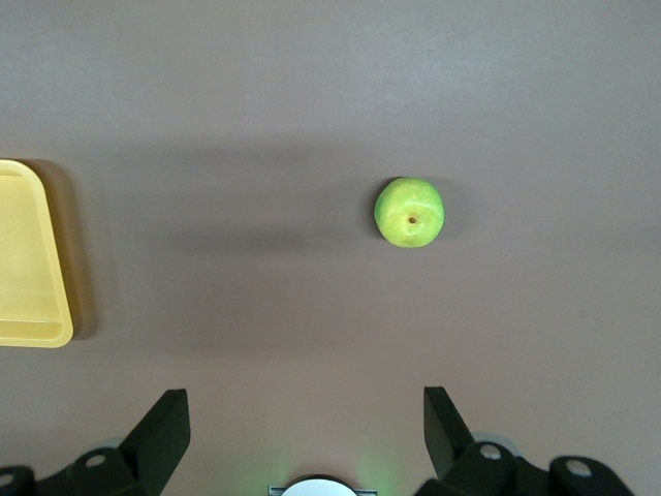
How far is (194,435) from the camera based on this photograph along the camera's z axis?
649 millimetres

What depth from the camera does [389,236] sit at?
459mm

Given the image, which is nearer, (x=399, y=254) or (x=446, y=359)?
(x=399, y=254)

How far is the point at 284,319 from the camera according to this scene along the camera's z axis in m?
0.568

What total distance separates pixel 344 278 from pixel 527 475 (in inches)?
17.43

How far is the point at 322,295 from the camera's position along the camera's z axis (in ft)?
1.810

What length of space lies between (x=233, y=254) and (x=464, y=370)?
1.216 ft

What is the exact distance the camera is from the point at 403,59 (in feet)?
1.469

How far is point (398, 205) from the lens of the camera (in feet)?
1.459

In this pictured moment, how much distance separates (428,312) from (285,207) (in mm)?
243

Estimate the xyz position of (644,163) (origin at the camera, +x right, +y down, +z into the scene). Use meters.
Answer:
(0.374, -0.103, 0.474)

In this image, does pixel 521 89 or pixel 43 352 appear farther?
pixel 43 352

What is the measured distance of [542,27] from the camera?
1.412 ft

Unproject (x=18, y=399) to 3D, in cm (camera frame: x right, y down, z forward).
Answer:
(-50.7, 24.1, 63.8)

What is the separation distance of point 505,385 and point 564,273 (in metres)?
0.190

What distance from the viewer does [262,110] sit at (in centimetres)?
47.3

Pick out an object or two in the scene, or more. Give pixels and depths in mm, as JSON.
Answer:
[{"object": "tray", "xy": [32, 257], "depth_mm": 545}, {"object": "apple", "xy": [411, 212], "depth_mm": 443}]

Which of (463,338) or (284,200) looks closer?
(284,200)
